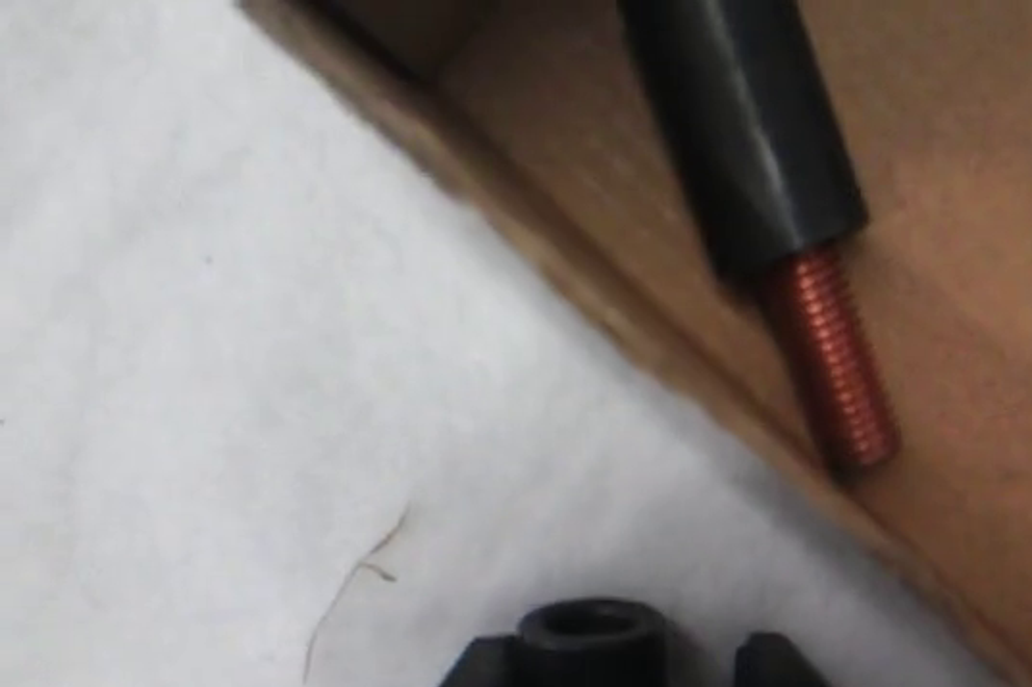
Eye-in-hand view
Tell me how far into the scene the smooth black tubular sleeve at (728, 66) sits, measured from the camera. I need it in meters. Answer in a sentence.
The z-distance from the camera to the smooth black tubular sleeve at (728, 66) is 0.101 m.
How far off is the copper-coloured bolt at (805, 299) from whoever took this picture, in meters? Answer in a sentence.
The copper-coloured bolt at (805, 299) lies at roughly 0.107 m from the camera.
How far is the smooth black tubular sleeve at (728, 66) to the copper-coloured bolt at (805, 299), in meters? Answer in a sentence.
A straight line from the smooth black tubular sleeve at (728, 66) to the copper-coloured bolt at (805, 299) would be 0.026 m long.
Give an estimate of the overall length of the copper-coloured bolt at (805, 299). I need it in meters. Answer in a sentence.
In real life, the copper-coloured bolt at (805, 299) is about 0.026 m long.
